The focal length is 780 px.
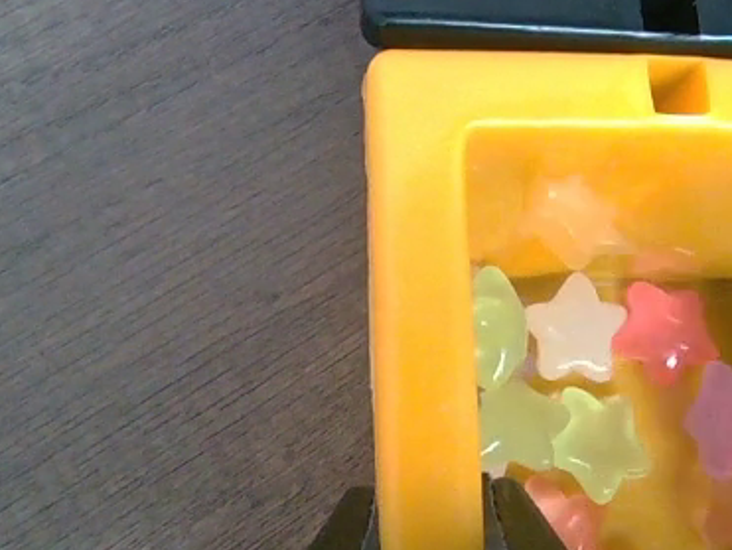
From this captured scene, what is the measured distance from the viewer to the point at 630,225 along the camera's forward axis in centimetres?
11.2

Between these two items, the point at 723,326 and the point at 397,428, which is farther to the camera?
the point at 723,326

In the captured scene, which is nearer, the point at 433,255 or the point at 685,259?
the point at 433,255

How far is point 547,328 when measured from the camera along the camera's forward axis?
13.7 cm

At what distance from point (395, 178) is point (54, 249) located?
0.098 metres

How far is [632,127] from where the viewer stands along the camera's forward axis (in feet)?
0.266

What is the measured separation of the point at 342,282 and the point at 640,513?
0.071 metres

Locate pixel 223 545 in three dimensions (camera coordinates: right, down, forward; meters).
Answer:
(-0.025, 0.049, 0.144)

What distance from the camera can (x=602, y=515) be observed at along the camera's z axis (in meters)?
0.139

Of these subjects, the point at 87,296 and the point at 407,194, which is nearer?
the point at 407,194

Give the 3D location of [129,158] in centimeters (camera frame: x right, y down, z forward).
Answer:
(-4.7, -2.3, 15.8)

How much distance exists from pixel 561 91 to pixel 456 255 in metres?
0.022

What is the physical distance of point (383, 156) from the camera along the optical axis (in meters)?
0.078

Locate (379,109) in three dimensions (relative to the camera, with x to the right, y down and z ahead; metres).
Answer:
(0.002, -0.017, 0.079)

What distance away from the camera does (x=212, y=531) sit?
0.144m

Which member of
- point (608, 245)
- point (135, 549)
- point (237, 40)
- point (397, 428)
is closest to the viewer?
point (397, 428)

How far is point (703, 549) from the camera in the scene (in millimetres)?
140

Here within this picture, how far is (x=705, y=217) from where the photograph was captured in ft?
0.358

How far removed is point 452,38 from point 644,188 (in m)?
0.034

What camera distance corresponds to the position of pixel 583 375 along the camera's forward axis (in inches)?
5.44

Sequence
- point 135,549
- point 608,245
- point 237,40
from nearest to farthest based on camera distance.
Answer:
point 608,245 → point 135,549 → point 237,40
